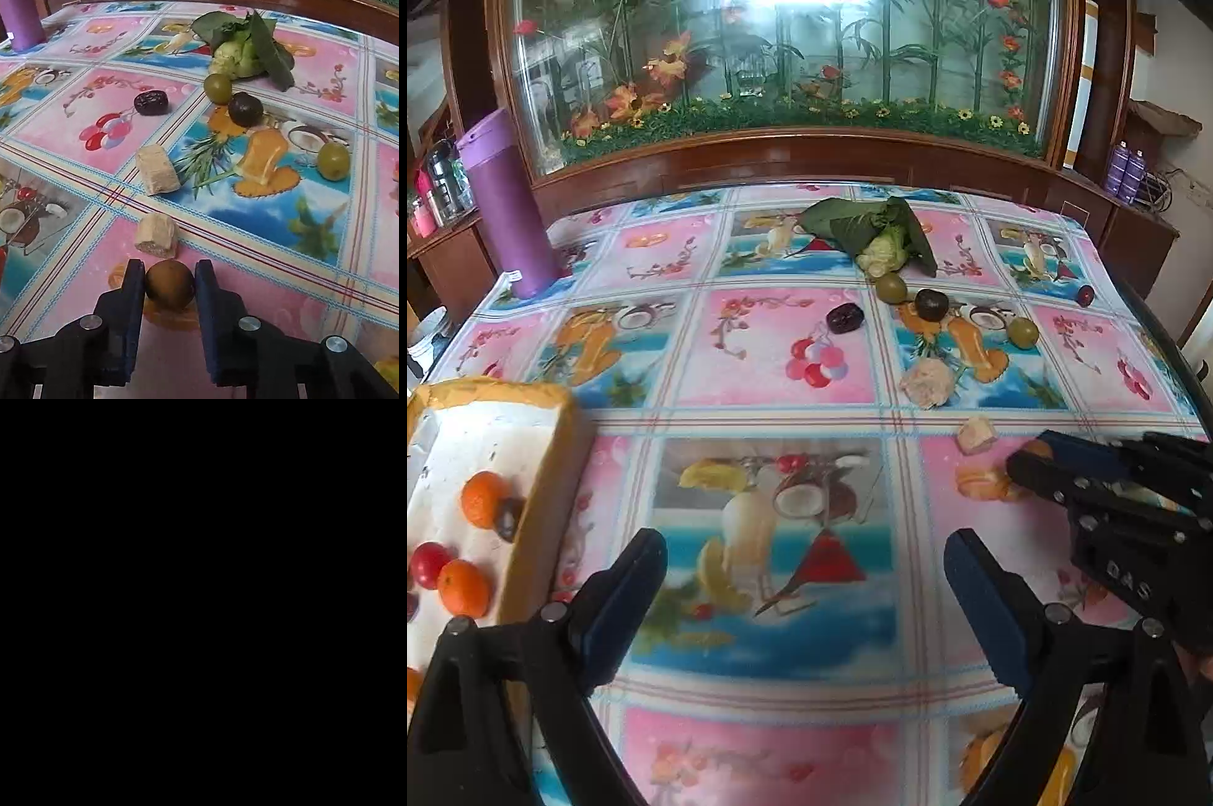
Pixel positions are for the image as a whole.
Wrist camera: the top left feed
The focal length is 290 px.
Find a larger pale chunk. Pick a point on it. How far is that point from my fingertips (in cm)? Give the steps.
Where the fingertips would meet: at (168, 273), depth ≈ 12.9 cm
Larger pale chunk: at (157, 169), depth ≈ 15.4 cm
Ahead = object depth - fingertip depth = 15.4 - 12.9 = 2.5 cm
Right of the fingertips ≈ -0.6 cm
Down from the fingertips ≈ -4.9 cm
Distance = √(ahead² + right² + down²) = √(2.5² + (-0.6)² + (-4.9)²) = 5.5 cm
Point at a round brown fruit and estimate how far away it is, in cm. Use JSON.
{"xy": [170, 284], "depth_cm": 11.1}
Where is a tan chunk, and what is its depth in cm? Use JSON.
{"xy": [155, 234], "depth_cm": 13.2}
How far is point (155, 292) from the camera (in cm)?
11.3
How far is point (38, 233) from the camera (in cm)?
16.4
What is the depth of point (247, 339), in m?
0.072
